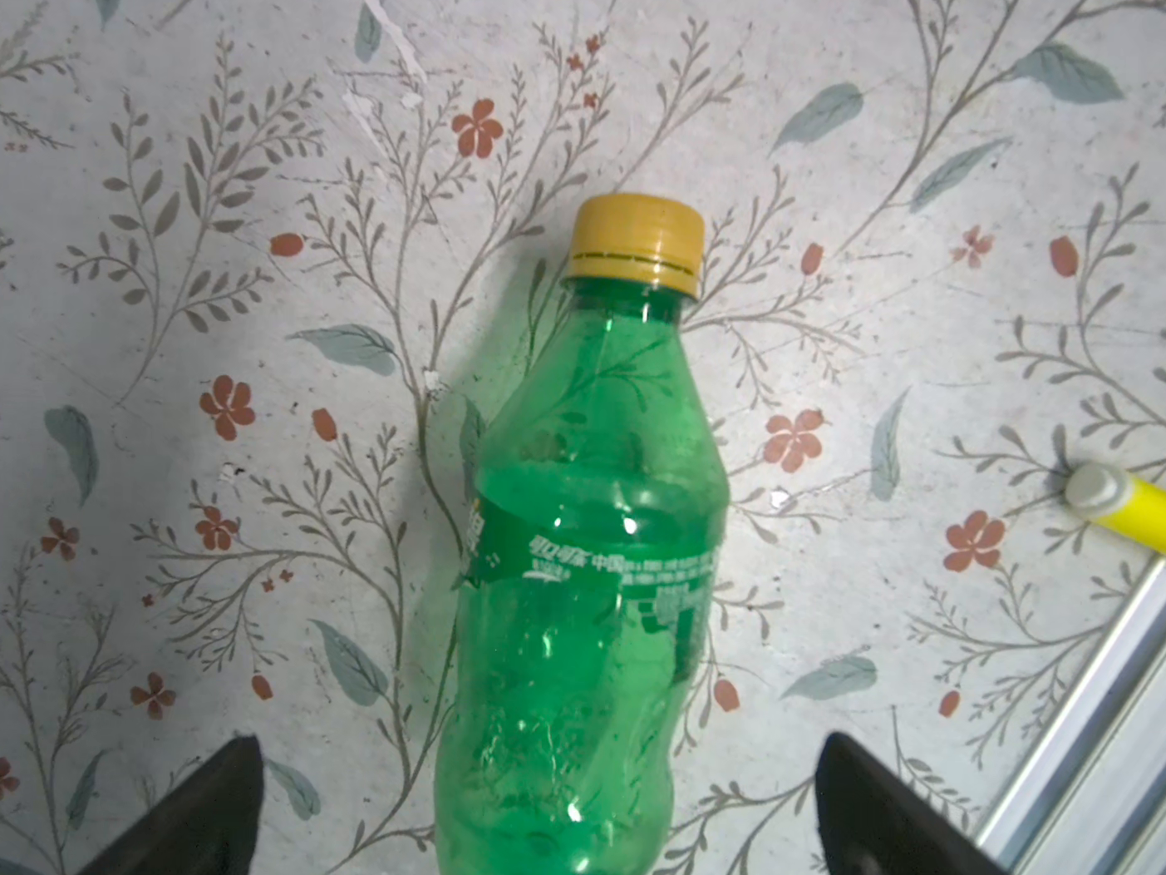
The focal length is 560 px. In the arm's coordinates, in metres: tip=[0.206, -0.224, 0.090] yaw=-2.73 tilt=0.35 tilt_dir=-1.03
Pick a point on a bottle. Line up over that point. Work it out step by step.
Bottle: at (587, 555)
Spot straight below the gripper: (536, 695)
Offset right in the image ~ 0.011 m
Offset up in the image ~ 0.029 m
Image right, in the arm's axes = (cos(yaw), sin(yaw)) = (cos(-2.73), sin(-2.73)) = (-0.916, -0.400)
Image up, in the arm's axes = (-sin(yaw), cos(yaw)) = (0.400, -0.916)
Move = offset right * image right + offset up * image up = 0.011 * (-0.916, -0.400) + 0.029 * (0.400, -0.916) = (0.002, -0.031) m
Target = tip + move = (0.206, -0.224) + (0.002, -0.031) = (0.208, -0.255) m
Distance to move = sqrt(0.002**2 + (-0.031)**2) = 0.031 m
Already lined up (within 0.02 m)? 0.031 >= 0.02, so no
